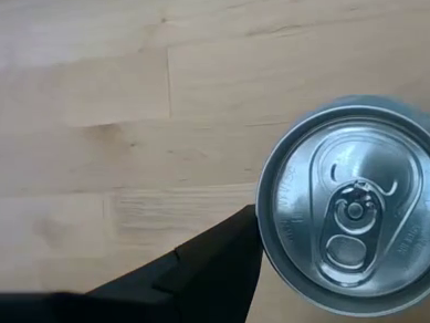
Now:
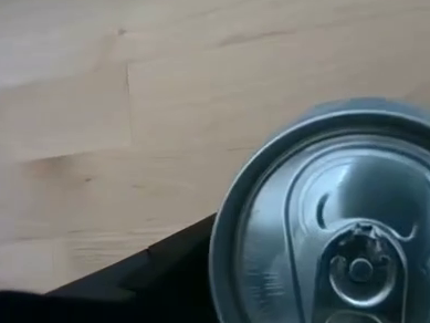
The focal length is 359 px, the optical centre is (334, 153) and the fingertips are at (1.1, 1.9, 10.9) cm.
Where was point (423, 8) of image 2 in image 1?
[423, 9]
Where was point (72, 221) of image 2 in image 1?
[119, 179]
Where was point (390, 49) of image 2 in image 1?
[392, 45]
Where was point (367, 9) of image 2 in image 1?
[374, 8]
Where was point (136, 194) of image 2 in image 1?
[172, 159]
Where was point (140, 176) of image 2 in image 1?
[176, 144]
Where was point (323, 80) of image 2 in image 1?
[334, 69]
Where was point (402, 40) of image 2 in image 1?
[403, 37]
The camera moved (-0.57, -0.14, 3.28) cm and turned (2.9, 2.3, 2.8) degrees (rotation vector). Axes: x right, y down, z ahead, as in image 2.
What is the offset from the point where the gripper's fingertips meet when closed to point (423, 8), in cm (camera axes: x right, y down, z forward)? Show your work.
Match in image 1: (423, 9)
Lens distortion: small
Without the rotation = (423, 9) rotated by (-2.9, -2.3, -2.8) degrees = (400, 27)
Shift in x = 400 − 423 = -23 px
Pixels from centre = 400 − 334 = 66 px
Depth = (focal length × move right − pixels from centre × move ahead) ÷ shift = (359 × (-0.57) − 66 × 3.28) ÷ (-23) = (-204.63 − 216.48) ÷ (-23) = -421.11 ÷ (-23) = 18.3 cm
Right of the camera = (x − centre x) × depth ÷ focal length = (423 − 334) × 18.3 ÷ 359 = 4.5 cm
Down from the camera = (y − centre y) × depth ÷ focal length = (8 − 153) × 18.3 ÷ 359 = -7.4 cm
From the fingertips = (right, down, depth) − fingertips = (4.5, -7.4, 18.3) − (1.1, 1.9, 10.9) = (3.4, -9.3, 7.4) cm
Between the fingers? no
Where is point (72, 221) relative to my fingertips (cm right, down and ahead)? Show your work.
Match in image 1: (119, 179)
Lens distortion: small
Without the rotation = (119, 179) rotated by (-2.9, -2.3, -2.8) degrees = (100, 209)
Shift in x = 100 − 72 = 28 px
Pixels from centre = 100 − 334 = -234 px
Depth = (focal length × move right − pixels from centre × move ahead) ÷ shift = (359 × (-0.57) − (-234) × 3.28) ÷ 28 = (-204.63 − (-767.52)) ÷ 28 = 562.89 ÷ 28 = 20.1 cm
Right of the camera ≈ -14.9 cm
Down from the camera ≈ 3.9 cm
From the fingertips = (right, down, depth) − fingertips = (-14.9, 3.9, 20.1) − (1.1, 1.9, 10.9) = (-16.0, 2.0, 9.2) cm
Between the fingers? no
